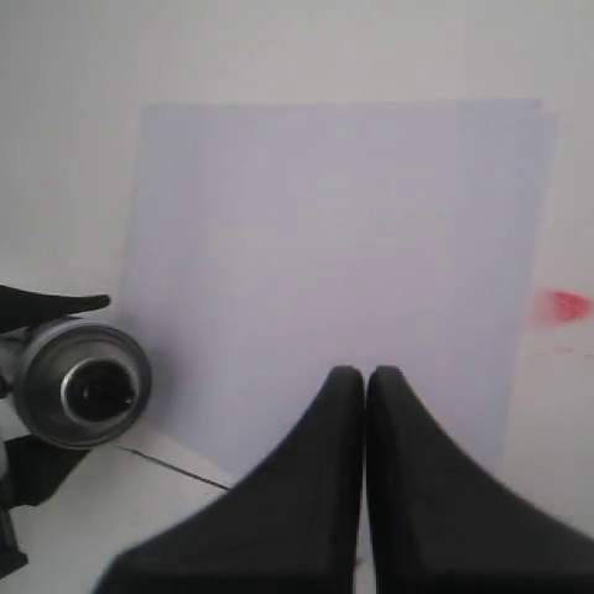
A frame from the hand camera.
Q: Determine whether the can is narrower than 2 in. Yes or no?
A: no
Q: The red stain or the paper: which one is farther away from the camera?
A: the paper
